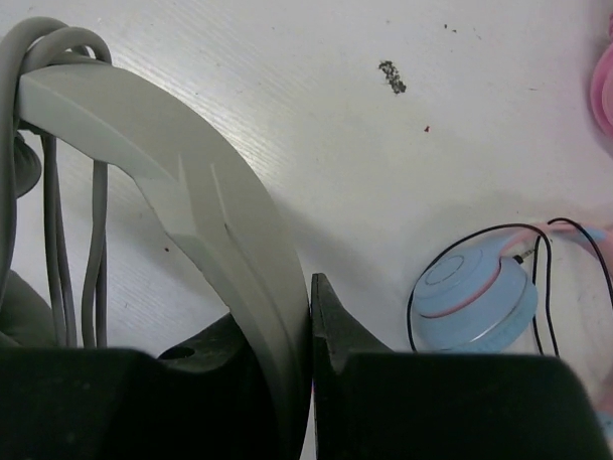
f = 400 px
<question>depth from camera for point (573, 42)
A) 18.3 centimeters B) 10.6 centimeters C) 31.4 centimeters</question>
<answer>C) 31.4 centimeters</answer>
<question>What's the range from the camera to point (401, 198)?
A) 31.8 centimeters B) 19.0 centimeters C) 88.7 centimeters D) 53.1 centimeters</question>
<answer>A) 31.8 centimeters</answer>
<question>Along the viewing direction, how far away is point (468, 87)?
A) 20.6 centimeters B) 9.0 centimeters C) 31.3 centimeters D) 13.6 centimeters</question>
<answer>C) 31.3 centimeters</answer>
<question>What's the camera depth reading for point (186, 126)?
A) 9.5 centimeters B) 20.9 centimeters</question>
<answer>A) 9.5 centimeters</answer>
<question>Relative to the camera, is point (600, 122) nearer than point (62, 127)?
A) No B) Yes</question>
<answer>A) No</answer>
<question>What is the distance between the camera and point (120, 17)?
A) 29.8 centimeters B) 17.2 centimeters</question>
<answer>A) 29.8 centimeters</answer>
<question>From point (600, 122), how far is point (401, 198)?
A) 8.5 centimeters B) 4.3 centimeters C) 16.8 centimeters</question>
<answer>C) 16.8 centimeters</answer>
